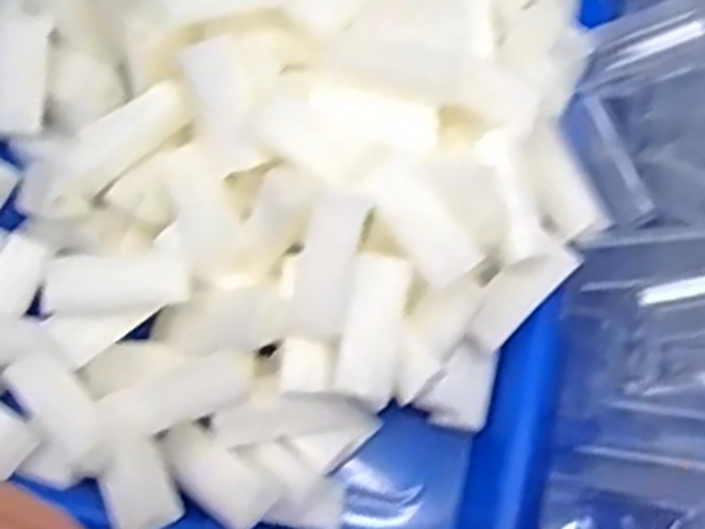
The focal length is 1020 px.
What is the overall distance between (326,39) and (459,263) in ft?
0.30

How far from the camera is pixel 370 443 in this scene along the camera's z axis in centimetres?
38.4

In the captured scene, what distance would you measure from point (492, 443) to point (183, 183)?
142 mm

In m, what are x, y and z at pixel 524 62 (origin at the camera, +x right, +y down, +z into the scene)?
(0.064, -0.075, 0.371)

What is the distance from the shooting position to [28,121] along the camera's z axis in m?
0.40

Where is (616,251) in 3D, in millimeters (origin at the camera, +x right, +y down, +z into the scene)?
(97, -5, 374)

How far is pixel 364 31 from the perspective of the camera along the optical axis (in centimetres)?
35.8

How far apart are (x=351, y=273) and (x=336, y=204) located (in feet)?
0.07

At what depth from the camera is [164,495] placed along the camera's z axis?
1.124 feet

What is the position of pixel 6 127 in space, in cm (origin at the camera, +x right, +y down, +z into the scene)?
(-13.2, -5.3, 39.8)

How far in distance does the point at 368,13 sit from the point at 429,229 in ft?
0.28

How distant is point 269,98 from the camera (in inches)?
13.27

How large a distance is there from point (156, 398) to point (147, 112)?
0.10 m

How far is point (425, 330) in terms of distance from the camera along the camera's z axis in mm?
352

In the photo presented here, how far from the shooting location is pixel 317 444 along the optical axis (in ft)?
1.18

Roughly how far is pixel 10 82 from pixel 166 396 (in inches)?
5.62

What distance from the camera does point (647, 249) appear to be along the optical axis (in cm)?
37.2

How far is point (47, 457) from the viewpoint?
1.169 feet

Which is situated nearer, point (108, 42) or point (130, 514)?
point (130, 514)
